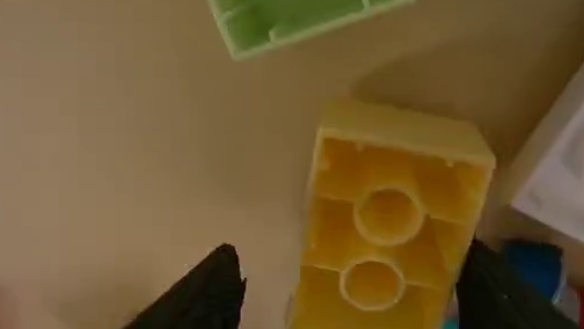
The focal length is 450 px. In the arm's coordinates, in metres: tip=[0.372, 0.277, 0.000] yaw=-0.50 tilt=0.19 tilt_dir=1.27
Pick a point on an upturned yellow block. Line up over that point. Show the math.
Upturned yellow block: at (389, 216)
Going straight down, the gripper lands at: (349, 265)
Error right in the picture ≈ 0.008 m
Error up in the picture ≈ 0.015 m
Picture right, in the arm's axes = (cos(yaw), sin(yaw)) = (cos(-0.50), sin(-0.50)) = (0.878, -0.479)
Picture up, in the arm's axes = (-sin(yaw), cos(yaw)) = (0.479, 0.878)
Move = error right × picture right + error up × picture up = 0.008 × (0.878, -0.479) + 0.015 × (0.479, 0.878) = (0.014, 0.009) m
New position = tip + move = (0.372, 0.277) + (0.014, 0.009) = (0.386, 0.286) m
Length of the move = √(0.014² + 0.009²) = 0.017 m
Lined up to begin with (within 0.02 m)? 0.017 < 0.02, so yes
